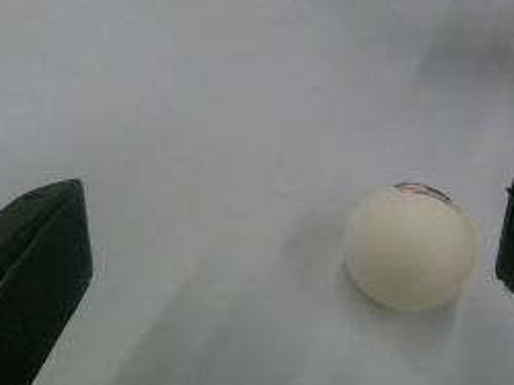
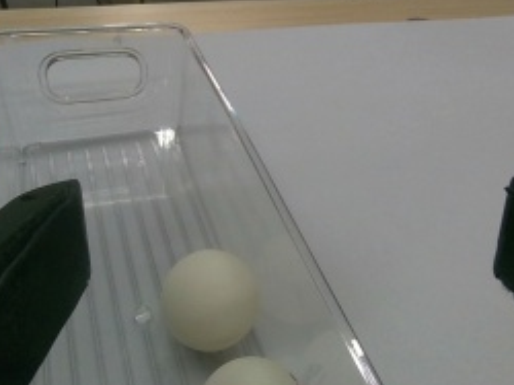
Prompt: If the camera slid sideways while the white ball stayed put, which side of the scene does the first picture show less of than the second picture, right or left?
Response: right

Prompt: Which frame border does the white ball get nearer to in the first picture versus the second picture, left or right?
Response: right

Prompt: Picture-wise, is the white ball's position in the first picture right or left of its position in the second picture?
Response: right

